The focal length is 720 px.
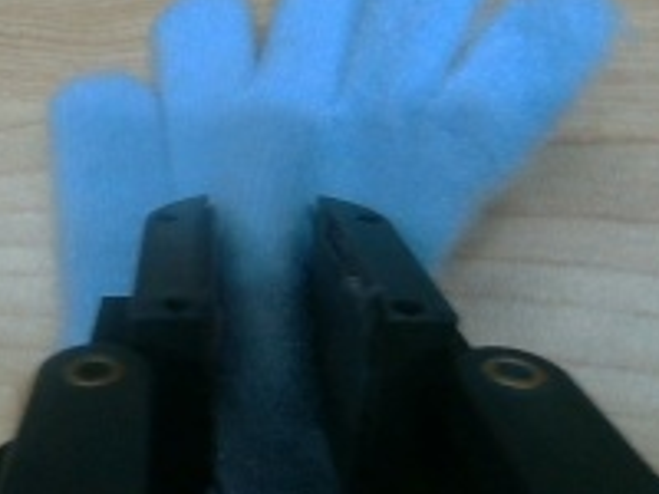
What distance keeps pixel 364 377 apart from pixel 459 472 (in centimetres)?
1.3

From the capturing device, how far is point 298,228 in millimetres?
101

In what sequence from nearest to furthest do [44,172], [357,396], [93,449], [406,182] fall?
[93,449]
[357,396]
[406,182]
[44,172]

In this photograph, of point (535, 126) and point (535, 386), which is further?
point (535, 126)

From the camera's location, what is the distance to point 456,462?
0.240 ft

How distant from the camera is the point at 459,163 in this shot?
0.10m

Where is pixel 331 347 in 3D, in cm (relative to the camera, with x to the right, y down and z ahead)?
(0.0, 1.2, 8.8)

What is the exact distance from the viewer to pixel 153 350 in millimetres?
74

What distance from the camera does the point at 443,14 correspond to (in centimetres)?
11.8

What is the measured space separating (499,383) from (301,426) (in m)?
0.03

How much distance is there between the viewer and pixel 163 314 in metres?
0.07

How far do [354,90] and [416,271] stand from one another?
0.04m

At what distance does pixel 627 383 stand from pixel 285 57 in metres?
0.07

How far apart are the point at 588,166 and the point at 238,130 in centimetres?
5.9

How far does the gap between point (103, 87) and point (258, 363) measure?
0.06 metres

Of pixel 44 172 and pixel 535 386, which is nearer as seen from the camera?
pixel 535 386

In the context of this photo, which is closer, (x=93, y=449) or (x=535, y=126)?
(x=93, y=449)

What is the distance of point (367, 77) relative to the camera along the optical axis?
0.11 meters

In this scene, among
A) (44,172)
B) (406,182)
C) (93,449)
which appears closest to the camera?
(93,449)

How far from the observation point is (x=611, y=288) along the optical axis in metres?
0.12

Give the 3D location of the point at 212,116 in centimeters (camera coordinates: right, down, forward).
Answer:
(-1.9, -2.1, 11.3)

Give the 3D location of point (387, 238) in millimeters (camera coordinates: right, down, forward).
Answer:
(7, -1, 91)

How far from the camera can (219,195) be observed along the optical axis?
0.343ft
